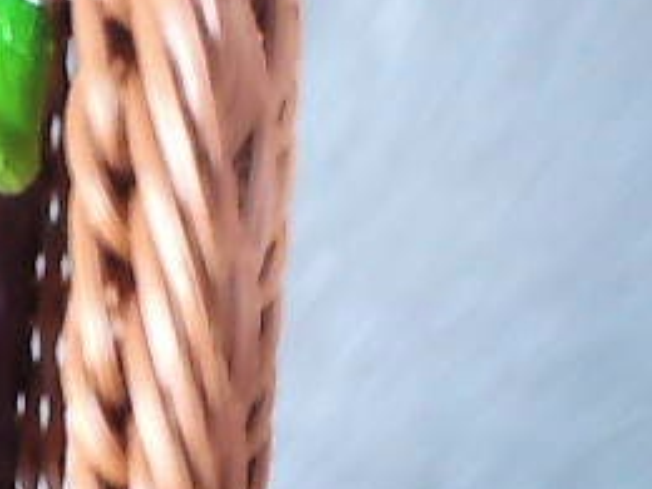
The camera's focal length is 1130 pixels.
farther object (the spot at pixel (154,425) | the spot at pixel (322,124)) = the spot at pixel (322,124)
distance from camera to the spot at pixel (111,254) = 10.6 cm
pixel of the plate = not in the image
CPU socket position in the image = not in the image
